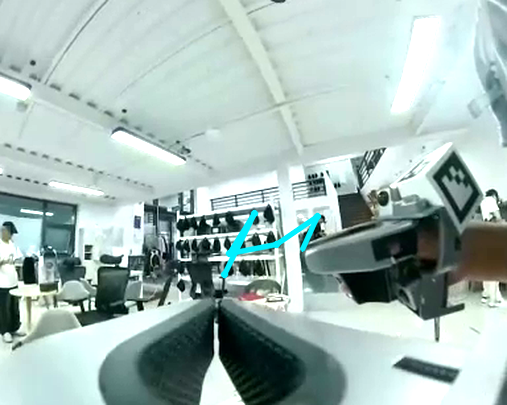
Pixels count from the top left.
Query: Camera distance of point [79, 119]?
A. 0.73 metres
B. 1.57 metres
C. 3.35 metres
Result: B
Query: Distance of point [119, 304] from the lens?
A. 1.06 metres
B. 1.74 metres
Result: B
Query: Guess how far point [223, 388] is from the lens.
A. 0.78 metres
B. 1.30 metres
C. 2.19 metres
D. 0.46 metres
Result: B
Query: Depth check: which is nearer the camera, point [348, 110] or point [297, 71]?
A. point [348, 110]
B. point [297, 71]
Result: B
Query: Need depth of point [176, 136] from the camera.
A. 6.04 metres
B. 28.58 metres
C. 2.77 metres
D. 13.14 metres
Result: C
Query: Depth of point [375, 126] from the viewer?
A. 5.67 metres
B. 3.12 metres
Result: B
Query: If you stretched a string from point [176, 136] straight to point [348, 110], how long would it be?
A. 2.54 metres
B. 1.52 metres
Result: A
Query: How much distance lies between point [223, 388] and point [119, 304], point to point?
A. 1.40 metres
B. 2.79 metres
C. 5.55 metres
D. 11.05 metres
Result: A
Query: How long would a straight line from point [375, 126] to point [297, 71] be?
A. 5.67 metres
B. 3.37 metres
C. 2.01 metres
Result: C
